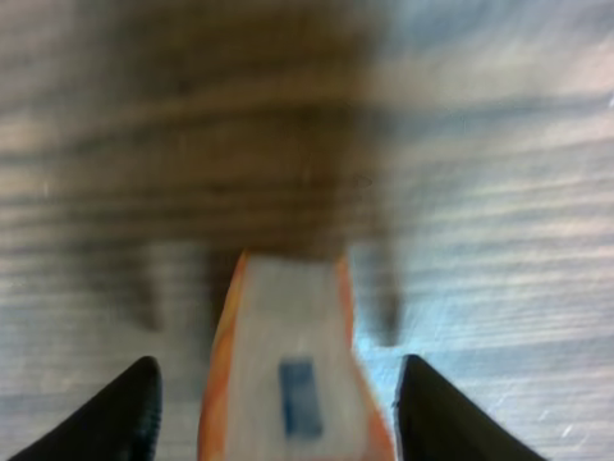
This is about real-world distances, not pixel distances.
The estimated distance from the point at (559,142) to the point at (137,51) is 82 millimeters.
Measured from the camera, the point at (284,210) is 89 millimeters away.
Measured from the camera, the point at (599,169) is 86 millimeters away.
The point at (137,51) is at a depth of 74 millimeters.
